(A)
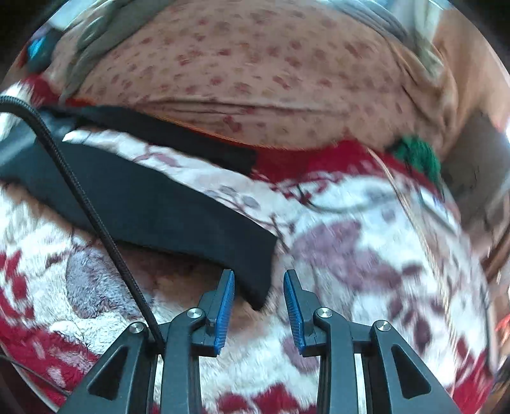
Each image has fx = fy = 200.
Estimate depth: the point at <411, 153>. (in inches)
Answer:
Around 13.3 inches.
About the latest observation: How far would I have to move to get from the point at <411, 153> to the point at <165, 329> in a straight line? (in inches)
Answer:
Roughly 21.4 inches in a straight line.
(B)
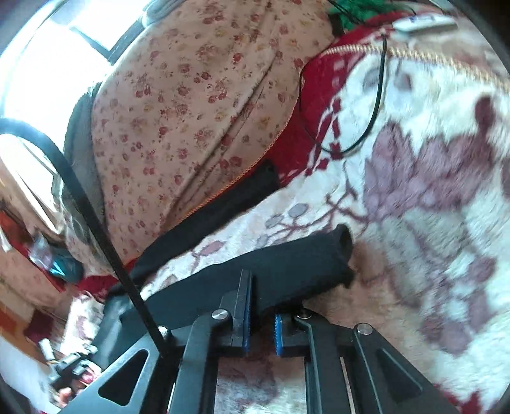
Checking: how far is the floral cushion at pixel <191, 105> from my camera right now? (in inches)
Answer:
It's 15.0 inches away.
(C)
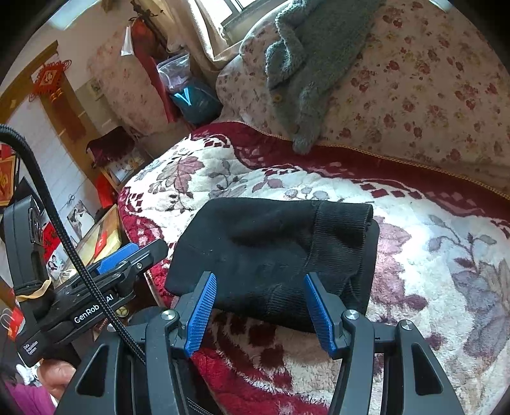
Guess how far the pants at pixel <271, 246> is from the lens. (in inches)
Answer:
Approximately 7.7 inches.
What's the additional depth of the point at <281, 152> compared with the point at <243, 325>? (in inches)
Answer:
The point at <281, 152> is 12.4 inches farther back.
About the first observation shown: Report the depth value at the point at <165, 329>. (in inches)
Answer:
I'd say 2.6 inches.
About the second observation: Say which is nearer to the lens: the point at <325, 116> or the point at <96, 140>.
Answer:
Should be the point at <325, 116>.
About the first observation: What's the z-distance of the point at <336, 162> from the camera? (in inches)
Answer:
It's roughly 12.2 inches from the lens.
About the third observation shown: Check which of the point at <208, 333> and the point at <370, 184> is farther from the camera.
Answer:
The point at <370, 184> is deeper.
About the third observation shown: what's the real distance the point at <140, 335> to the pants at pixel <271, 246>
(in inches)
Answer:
Approximately 6.0 inches.
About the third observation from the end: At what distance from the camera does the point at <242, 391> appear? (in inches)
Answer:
Approximately 4.5 inches.
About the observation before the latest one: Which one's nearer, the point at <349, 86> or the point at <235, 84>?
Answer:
The point at <349, 86> is the nearer one.
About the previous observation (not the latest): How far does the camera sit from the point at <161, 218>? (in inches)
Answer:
19.3 inches, roughly.
